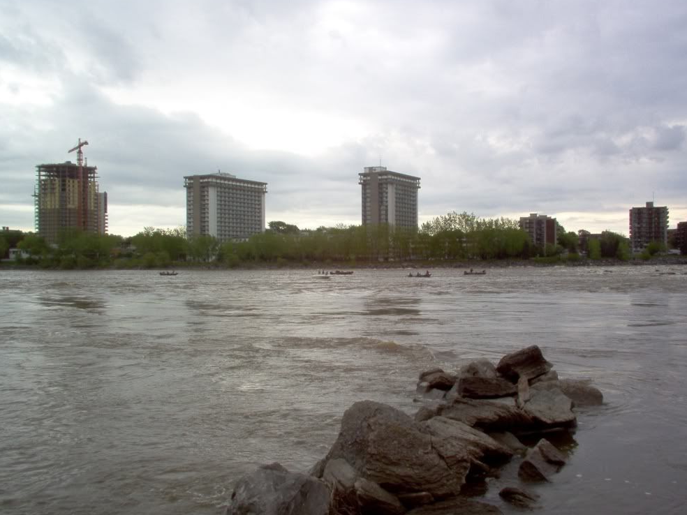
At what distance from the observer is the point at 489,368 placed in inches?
442

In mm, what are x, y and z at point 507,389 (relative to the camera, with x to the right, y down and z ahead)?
(2942, 2369, 10651)

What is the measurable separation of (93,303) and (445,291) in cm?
2827

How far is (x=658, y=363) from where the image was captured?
14.3 meters

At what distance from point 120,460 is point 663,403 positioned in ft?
29.6

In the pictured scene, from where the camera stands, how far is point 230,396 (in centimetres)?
1151

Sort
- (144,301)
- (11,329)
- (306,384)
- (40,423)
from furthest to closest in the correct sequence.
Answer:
1. (144,301)
2. (11,329)
3. (306,384)
4. (40,423)

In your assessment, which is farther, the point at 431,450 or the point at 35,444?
the point at 35,444

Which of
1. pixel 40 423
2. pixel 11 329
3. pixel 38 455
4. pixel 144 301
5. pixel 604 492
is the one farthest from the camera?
pixel 144 301

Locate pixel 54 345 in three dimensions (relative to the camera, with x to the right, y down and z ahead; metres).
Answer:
(-9.14, 2.80, 18.75)

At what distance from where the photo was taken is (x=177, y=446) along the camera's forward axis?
8.59 meters

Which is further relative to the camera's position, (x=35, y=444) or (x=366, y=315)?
(x=366, y=315)

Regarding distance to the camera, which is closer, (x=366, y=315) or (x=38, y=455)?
(x=38, y=455)

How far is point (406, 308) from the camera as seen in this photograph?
3352 centimetres

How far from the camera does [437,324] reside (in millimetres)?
24282

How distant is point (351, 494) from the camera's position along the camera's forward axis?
611 cm

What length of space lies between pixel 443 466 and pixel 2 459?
597cm

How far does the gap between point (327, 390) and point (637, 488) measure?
6.26 m

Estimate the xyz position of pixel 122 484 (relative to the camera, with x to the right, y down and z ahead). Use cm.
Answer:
(-270, 278, 725)

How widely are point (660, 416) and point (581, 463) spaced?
2.96m

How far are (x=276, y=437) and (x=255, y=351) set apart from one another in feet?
27.2

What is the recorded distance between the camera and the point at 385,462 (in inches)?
260

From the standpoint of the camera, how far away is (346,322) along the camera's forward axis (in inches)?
1009
